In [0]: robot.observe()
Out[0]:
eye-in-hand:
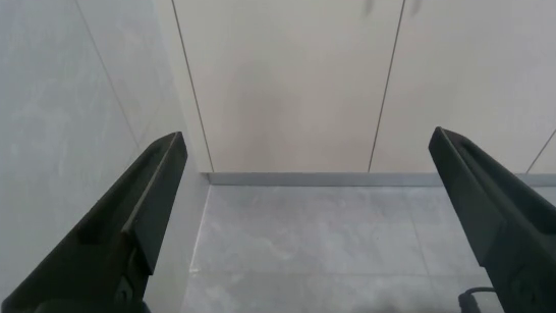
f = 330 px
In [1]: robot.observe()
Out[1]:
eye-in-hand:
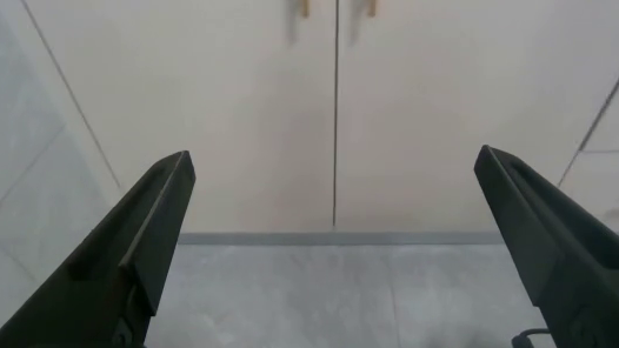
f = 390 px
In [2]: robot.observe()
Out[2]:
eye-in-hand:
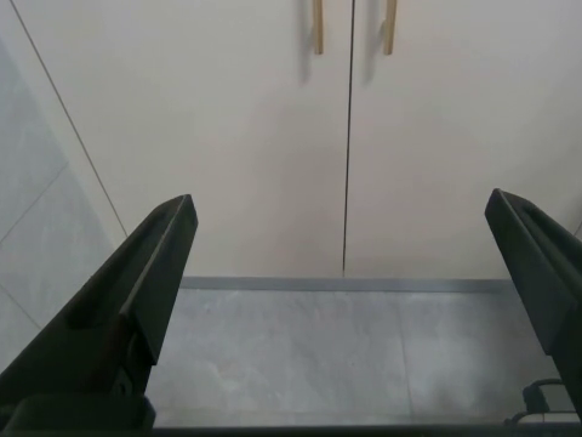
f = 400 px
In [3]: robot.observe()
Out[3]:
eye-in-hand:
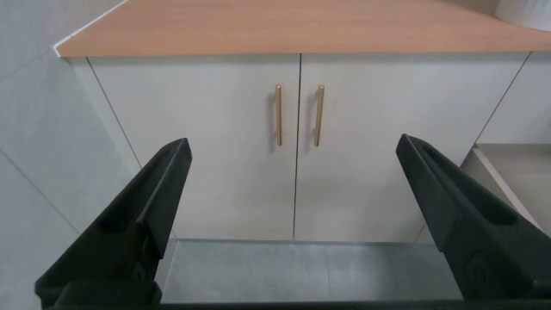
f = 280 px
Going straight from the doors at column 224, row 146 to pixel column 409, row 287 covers 30.4in.
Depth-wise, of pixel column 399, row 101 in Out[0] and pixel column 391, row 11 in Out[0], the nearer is pixel column 391, row 11 in Out[0].
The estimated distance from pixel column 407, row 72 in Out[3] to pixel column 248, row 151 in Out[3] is 14.5in.
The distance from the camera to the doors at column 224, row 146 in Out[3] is 25.4in.
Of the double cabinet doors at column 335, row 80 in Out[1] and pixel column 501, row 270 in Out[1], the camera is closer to the double cabinet doors at column 335, row 80 in Out[1].
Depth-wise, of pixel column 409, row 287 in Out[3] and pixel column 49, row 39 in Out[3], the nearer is pixel column 49, row 39 in Out[3].
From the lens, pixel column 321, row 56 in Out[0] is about 24.5in away.
